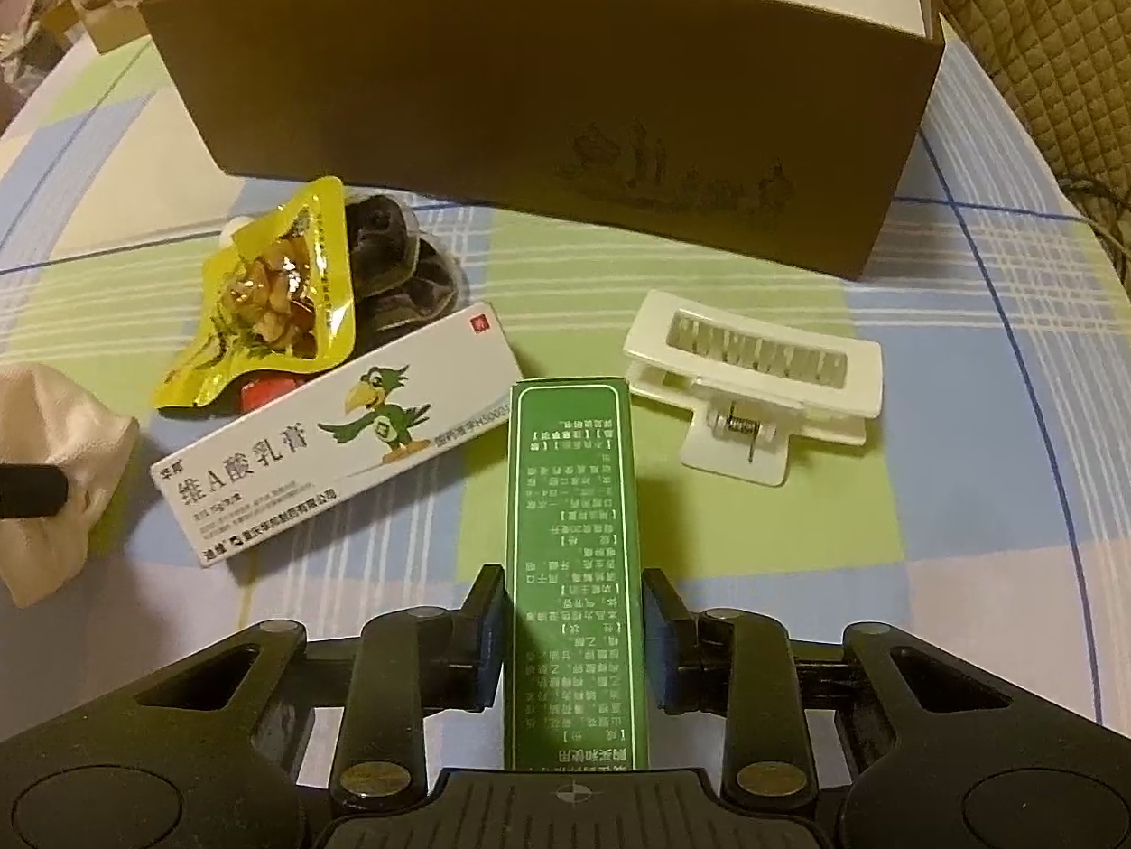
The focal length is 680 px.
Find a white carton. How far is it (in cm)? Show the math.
Pixel: (395, 406)
Edges: (315, 379), (368, 488)
Size in pixels = sqrt((368 - 315)^2 + (488 - 379)^2) = 121 px
Physical size ≈ 3.8 cm
Depth = focal length * physical size / size in pixels = 680 * 3.8 / 121 = 21.4 cm
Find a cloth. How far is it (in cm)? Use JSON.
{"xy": [24, 411], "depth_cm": 18.8}
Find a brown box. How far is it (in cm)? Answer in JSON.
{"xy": [676, 36], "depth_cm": 18.9}
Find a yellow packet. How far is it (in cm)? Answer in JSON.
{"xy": [281, 288], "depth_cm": 23.1}
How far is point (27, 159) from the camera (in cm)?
38.2
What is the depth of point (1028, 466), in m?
0.213
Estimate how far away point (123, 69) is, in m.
0.425
